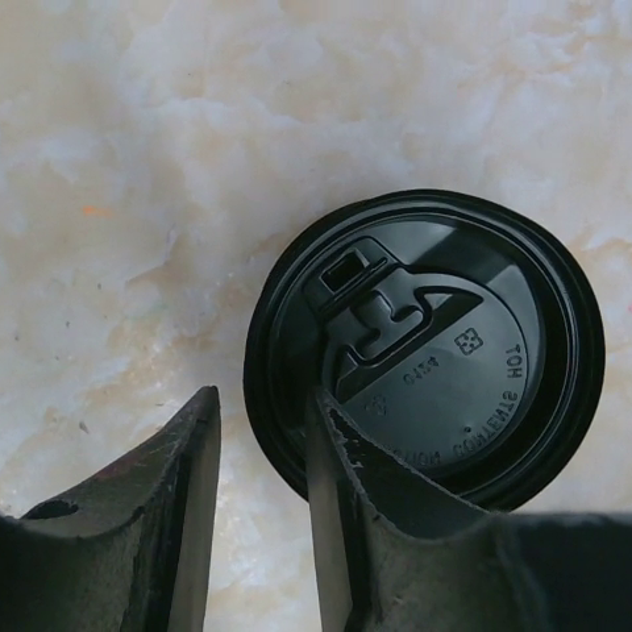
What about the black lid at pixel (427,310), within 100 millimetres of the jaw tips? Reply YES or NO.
YES
